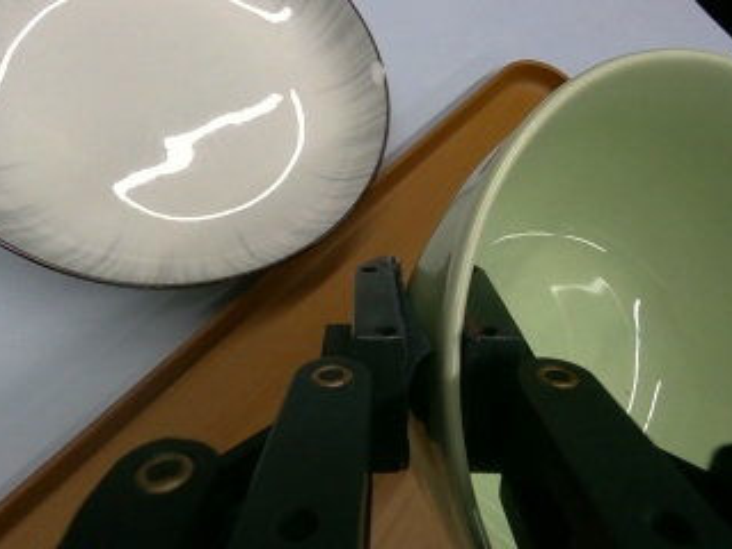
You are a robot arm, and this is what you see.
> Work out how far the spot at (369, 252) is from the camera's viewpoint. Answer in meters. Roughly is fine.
0.23 meters
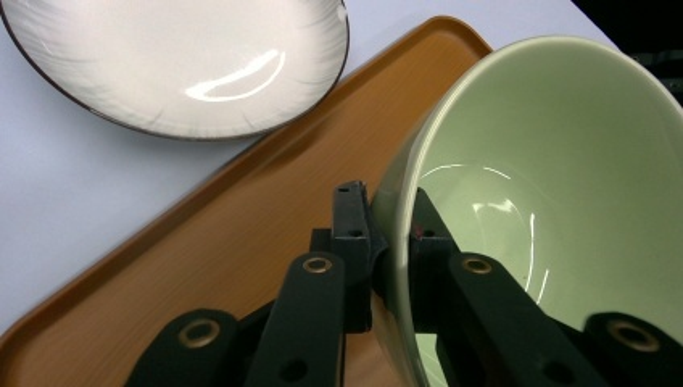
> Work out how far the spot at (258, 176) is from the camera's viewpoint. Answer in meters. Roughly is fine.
0.21 meters
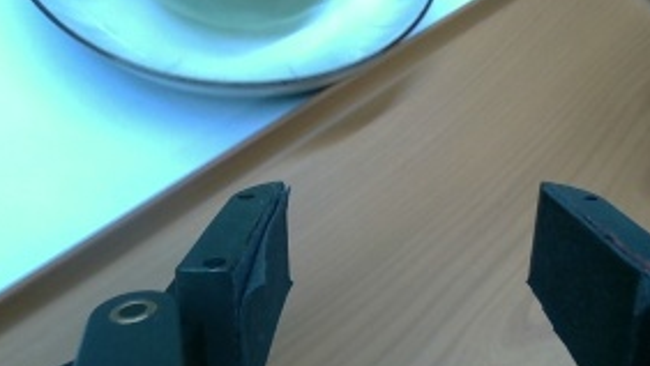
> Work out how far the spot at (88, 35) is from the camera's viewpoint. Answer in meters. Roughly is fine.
0.20 meters
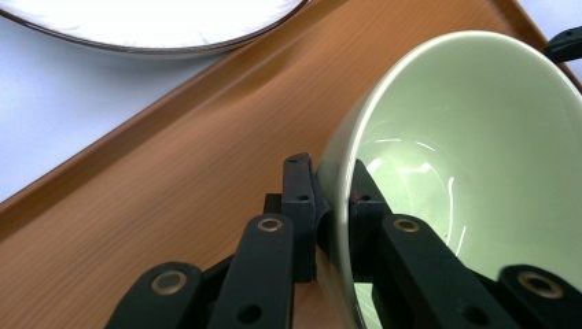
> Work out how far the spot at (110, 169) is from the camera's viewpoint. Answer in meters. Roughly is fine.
0.13 meters
